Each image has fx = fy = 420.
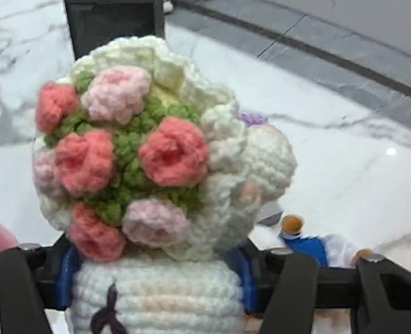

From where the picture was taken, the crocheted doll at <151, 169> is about 3.4 inches away.
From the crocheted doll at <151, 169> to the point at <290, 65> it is 47.4 inches.
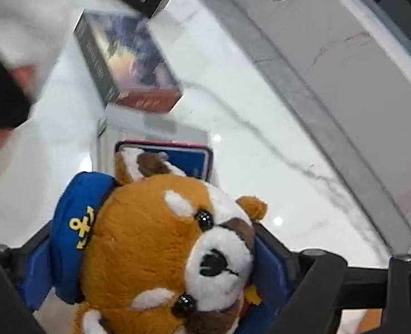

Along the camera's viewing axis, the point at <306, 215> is 13.9 inches out.
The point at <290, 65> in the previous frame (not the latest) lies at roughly 48.0 inches from the camera.
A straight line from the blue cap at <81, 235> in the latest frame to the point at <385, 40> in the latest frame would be 55.7 inches long.
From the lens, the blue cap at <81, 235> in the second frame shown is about 4.3 inches away.
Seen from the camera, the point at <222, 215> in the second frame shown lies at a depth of 4.8 inches.
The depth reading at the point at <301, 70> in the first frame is 47.3 inches.
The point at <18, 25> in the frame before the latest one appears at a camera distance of 22.1 inches.
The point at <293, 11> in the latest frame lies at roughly 54.4 inches from the camera.
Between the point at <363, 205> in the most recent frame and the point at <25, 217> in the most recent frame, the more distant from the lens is the point at <363, 205> in the most recent frame.
